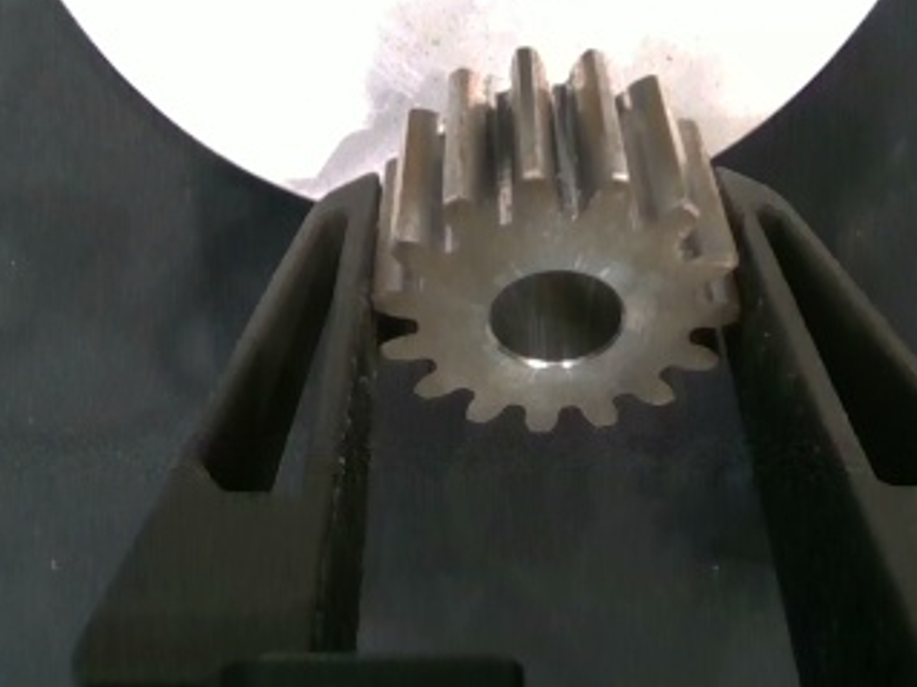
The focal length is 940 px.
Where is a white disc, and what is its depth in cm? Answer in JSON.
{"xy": [280, 18], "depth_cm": 13.8}
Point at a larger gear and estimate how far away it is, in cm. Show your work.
Pixel: (553, 231)
Edge pixels: (380, 240), (731, 240)
Size in pixels = 731 − 380 = 351 px
True size ≈ 3.8 cm
Depth = focal length × true size / size in pixels = 940 × 3.8 / 351 = 10.2 cm
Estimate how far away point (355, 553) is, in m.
0.09
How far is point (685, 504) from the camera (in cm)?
17.9
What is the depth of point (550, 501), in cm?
18.0
